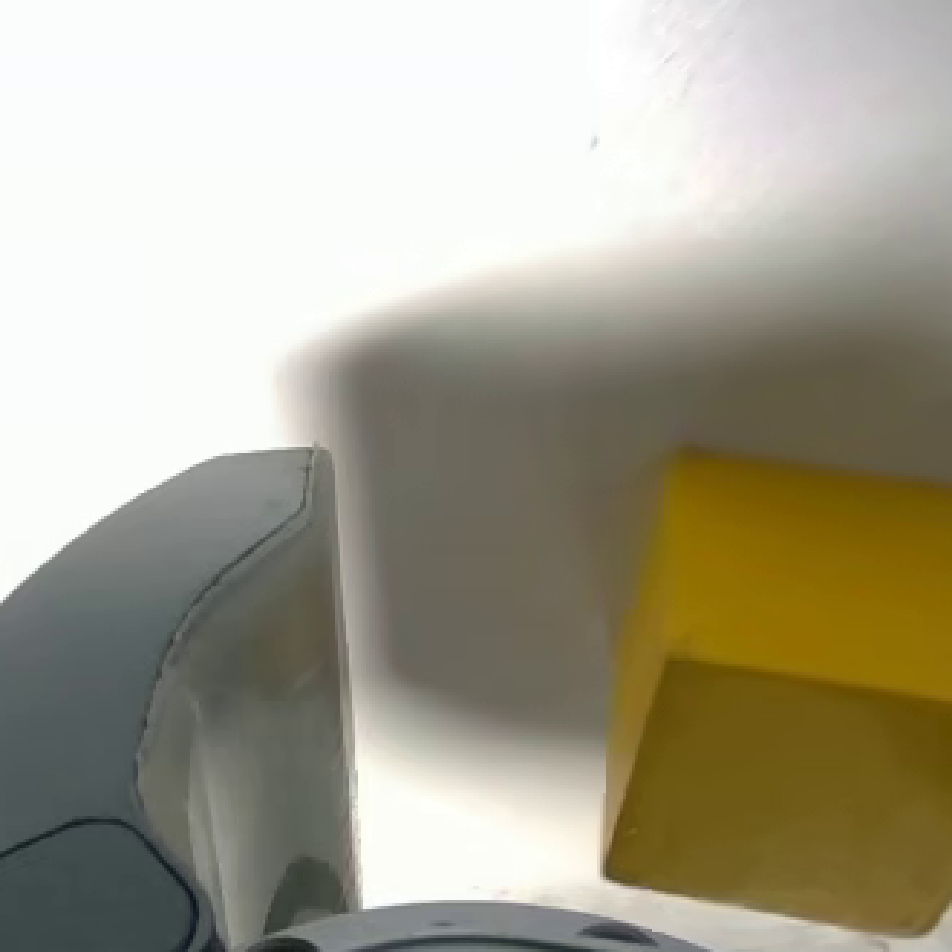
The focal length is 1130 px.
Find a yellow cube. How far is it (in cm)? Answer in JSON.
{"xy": [838, 708], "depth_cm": 11.5}
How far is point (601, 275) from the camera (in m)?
0.135
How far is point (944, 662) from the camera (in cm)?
11.6
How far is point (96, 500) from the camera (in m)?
0.177
